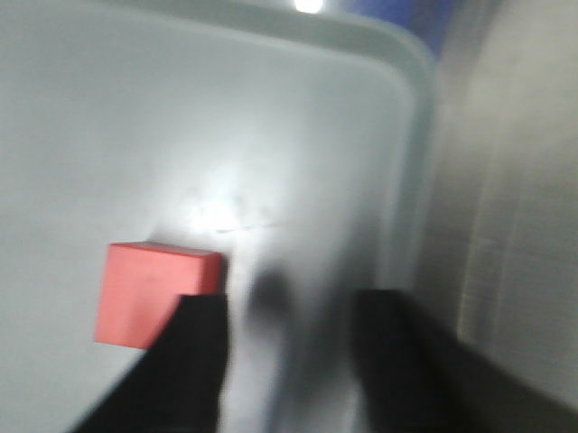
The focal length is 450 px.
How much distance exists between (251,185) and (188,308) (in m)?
0.11

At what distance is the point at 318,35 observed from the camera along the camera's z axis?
204mm

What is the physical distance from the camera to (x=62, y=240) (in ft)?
0.67

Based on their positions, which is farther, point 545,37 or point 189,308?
point 545,37

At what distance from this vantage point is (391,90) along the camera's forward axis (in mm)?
206

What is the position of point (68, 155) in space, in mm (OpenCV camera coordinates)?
(-103, -21, 209)

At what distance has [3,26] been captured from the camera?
0.711 ft

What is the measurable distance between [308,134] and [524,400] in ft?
0.50

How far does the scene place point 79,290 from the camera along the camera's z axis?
0.20 m

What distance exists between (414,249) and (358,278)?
2.8 cm

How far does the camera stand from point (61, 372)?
0.20m

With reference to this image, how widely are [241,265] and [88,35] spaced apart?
0.13 meters

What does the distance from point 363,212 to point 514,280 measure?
7.2 centimetres

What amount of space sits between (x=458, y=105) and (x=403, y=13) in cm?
5.2

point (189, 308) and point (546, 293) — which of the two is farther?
point (546, 293)

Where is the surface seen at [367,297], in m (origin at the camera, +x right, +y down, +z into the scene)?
(0.019, 0.024, 0.112)

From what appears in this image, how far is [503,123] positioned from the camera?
20.8 cm

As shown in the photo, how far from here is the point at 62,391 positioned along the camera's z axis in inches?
7.87

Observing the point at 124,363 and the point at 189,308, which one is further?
the point at 124,363

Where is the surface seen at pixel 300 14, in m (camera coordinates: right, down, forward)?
(0.005, -0.085, 0.204)

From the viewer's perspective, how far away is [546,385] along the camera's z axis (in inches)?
7.62
